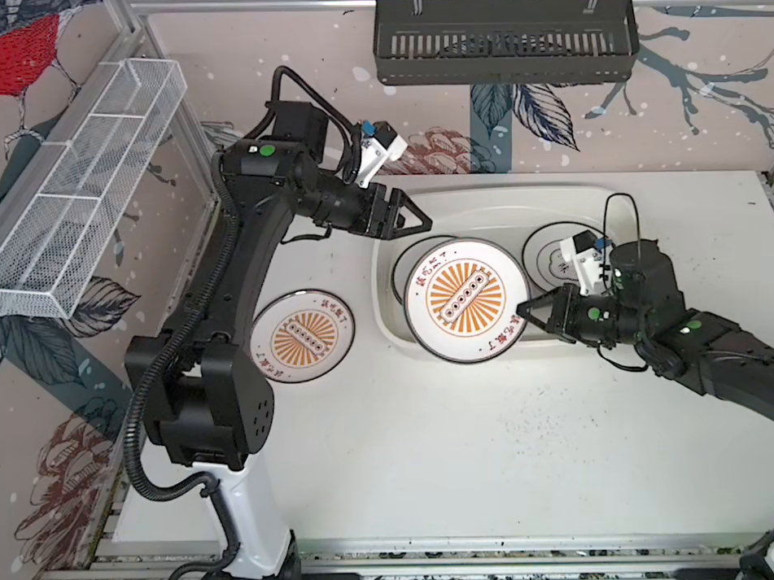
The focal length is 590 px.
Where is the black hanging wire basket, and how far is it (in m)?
(450, 40), 1.080 m
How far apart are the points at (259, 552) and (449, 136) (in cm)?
81.0
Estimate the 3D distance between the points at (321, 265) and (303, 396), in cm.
26.3
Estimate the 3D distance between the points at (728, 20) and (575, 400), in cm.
69.4
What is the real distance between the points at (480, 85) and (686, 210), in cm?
49.0
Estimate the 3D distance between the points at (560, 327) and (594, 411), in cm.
27.0
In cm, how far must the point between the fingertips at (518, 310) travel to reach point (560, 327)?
11.2
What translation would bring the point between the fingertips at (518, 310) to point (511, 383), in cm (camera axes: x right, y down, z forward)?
0.0, 13.4, 12.5
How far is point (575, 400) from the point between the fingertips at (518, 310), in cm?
21.2
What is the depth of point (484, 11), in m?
0.948
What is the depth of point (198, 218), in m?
1.240
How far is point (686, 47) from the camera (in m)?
1.051
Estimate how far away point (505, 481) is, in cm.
85.6
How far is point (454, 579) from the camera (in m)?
0.780
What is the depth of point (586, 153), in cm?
122.7
